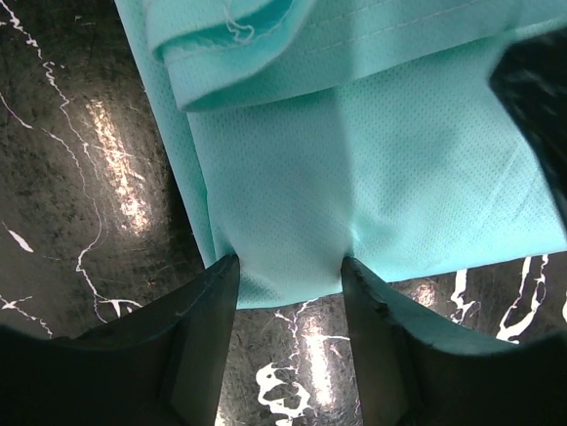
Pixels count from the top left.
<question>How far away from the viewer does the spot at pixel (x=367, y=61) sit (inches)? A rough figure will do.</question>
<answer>Around 4 in</answer>
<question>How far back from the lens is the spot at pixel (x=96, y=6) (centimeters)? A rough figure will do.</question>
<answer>Around 11 cm</answer>
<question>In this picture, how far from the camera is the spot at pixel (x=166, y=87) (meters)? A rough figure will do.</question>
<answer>Around 0.12 m</answer>
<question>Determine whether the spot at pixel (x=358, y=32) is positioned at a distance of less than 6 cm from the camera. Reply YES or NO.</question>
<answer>NO</answer>
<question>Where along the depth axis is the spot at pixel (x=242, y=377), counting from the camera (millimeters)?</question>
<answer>Around 181 mm</answer>
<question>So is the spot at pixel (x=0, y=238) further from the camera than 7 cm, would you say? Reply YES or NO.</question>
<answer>YES</answer>
